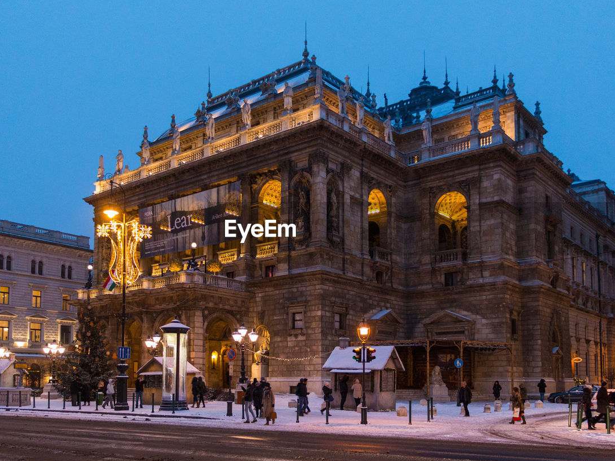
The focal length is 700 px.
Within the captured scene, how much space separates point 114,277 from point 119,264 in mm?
7338

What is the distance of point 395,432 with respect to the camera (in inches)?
883

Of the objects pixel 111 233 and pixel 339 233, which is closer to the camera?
pixel 339 233

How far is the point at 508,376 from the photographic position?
44151 mm

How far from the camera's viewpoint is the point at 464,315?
46794mm

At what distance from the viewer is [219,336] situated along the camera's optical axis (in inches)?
1922

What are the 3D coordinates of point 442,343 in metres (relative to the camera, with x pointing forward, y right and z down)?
(43.48, 8.43, 7.04)

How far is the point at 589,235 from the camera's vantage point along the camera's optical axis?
64304 millimetres

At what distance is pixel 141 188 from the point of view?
55442mm

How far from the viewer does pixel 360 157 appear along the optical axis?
4779 cm

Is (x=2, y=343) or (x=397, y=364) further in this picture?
(x=2, y=343)

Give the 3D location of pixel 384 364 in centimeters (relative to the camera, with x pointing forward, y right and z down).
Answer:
(3074, 336, 589)

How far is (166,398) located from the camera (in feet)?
105

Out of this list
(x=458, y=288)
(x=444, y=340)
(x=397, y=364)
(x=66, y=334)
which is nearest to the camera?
(x=397, y=364)

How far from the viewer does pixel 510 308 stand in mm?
45601

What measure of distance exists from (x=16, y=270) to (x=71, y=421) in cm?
4594

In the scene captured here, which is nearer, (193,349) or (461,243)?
(193,349)

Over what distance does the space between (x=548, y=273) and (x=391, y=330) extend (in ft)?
38.6

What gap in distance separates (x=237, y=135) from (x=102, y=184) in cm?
1583

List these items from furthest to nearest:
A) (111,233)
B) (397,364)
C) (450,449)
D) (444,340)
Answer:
1. (111,233)
2. (444,340)
3. (397,364)
4. (450,449)

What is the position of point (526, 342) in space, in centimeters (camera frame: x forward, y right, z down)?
(4690, 1471, 752)

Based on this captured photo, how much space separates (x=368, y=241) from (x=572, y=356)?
19.5m

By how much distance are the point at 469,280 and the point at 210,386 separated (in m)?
18.9
